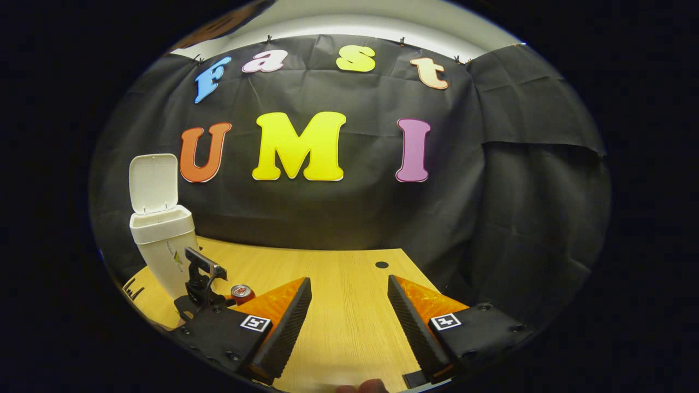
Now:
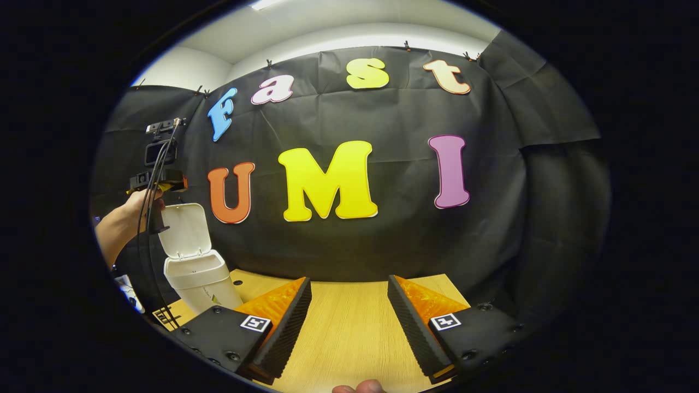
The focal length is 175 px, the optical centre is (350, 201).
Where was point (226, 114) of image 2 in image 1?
[214, 79]
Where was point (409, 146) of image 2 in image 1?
[379, 123]
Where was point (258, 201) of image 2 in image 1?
[228, 160]
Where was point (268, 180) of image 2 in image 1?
[242, 140]
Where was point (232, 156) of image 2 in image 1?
[211, 117]
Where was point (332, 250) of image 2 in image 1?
[294, 212]
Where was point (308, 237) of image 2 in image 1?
[272, 198]
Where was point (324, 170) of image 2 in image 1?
[298, 134]
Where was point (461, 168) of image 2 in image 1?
[423, 149]
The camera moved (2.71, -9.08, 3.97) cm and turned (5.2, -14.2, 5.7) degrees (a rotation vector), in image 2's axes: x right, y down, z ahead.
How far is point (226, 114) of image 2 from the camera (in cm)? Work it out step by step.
Match in image 1: (214, 79)
Lens distortion: too large to triangulate
Estimated depth ≈ 67.8 cm
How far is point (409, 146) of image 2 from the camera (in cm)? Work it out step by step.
Match in image 1: (379, 123)
Lens distortion: too large to triangulate
Estimated depth ≈ 59.9 cm
